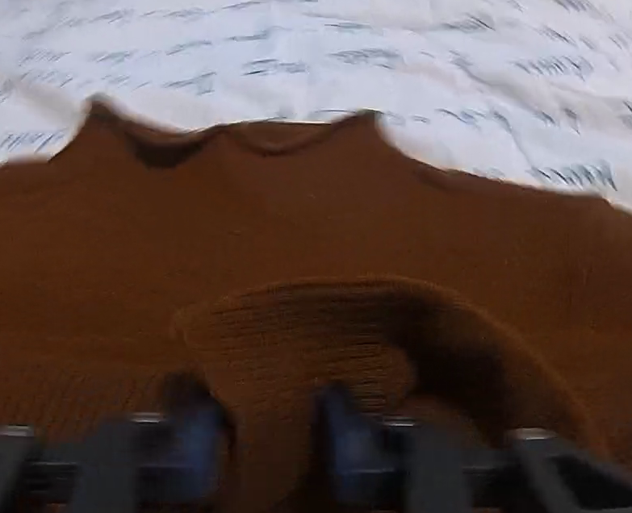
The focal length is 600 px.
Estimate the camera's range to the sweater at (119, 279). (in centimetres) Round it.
24 centimetres
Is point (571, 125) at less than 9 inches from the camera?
no
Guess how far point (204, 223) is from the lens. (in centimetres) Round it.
27 centimetres
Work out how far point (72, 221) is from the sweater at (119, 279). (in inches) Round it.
2 inches
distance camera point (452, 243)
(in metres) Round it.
0.24 metres
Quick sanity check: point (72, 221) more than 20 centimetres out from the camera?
yes
